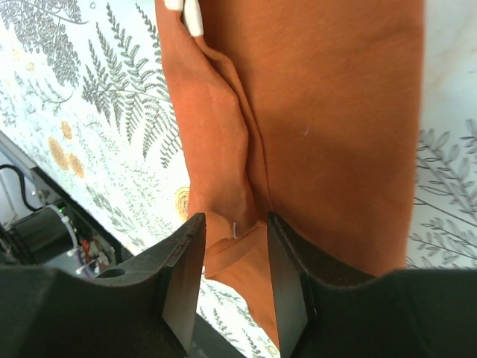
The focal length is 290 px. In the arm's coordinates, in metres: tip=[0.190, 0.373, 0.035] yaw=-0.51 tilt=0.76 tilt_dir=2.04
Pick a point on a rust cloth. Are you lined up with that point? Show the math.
Rust cloth: pixel (295, 95)
Going straight down, the gripper lands at: (241, 215)
Offset right in the image ≈ 0.020 m
Offset up in the image ≈ 0.063 m
Image right, in the arm's axes = (cos(yaw), sin(yaw)) = (cos(-0.51), sin(-0.51)) = (0.873, -0.488)
Image up, in the arm's axes = (-sin(yaw), cos(yaw)) = (0.488, 0.873)
Move = offset right · image right + offset up · image up = 0.020 · (0.873, -0.488) + 0.063 · (0.488, 0.873) = (0.048, 0.045) m
New position = tip + move = (0.190, 0.373) + (0.048, 0.045) = (0.238, 0.418) m
Distance to move = √(0.048² + 0.045²) = 0.066 m
Lined up (within 0.02 m)? 0.066 ≥ 0.02, so no
